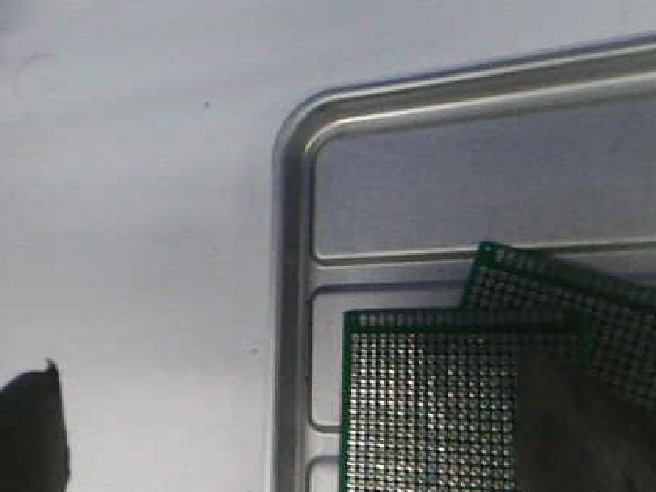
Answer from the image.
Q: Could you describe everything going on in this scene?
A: A silver-grey metal tray with raised edges and ridges sits on a plain white surface. Two green perforated circuit boards lie in it, one partly overlapping the other. Dark, blurry shapes that look like gripper fingers show at the lower left and lower right.
Q: From the camera's point of view, is the tray near x=302, y=260 or pixel x=5, y=42 farther away?
A: Pixel x=5, y=42
Q: Tell me if pixel x=641, y=105 is nearer to the camera than 100 mm.
A: No
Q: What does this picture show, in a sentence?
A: It is a close view of two green perforated circuit boards in a silver-grey metal tray on a white surface, with dark gripper fingers at the bottom edges.
